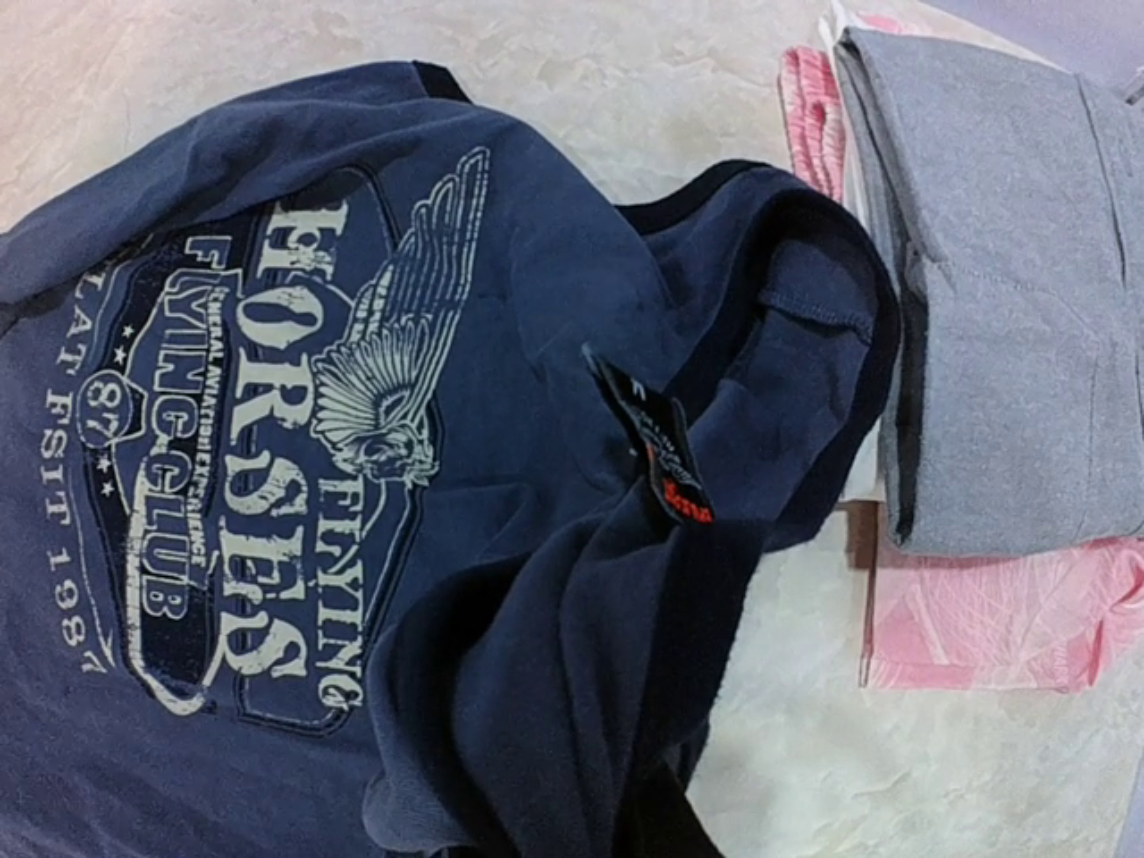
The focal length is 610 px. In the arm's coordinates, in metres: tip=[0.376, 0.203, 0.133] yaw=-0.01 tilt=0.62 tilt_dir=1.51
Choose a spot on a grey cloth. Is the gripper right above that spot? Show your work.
Grey cloth: at (1003, 165)
Going straight down, the gripper lands at: (569, 637)
Gap right in the picture ≈ 0.163 m
Gap up in the picture ≈ 0.160 m
Picture right, in the arm's axes = (cos(yaw), sin(yaw)) = (cos(-0.01), sin(-0.01)) = (1.000, -0.010)
Picture up, in the arm's axes = (-sin(yaw), cos(yaw)) = (0.010, 1.000)
Move = gap right × picture right + gap up × picture up = 0.163 × (1.000, -0.010) + 0.160 × (0.010, 1.000) = (0.165, 0.158) m
Target = tip + move = (0.376, 0.203) + (0.165, 0.158) = (0.541, 0.361) m
Length of the move = √(0.165² + 0.158²) = 0.228 m
Lined up (within 0.02 m)? 0.228 ≥ 0.02, so no
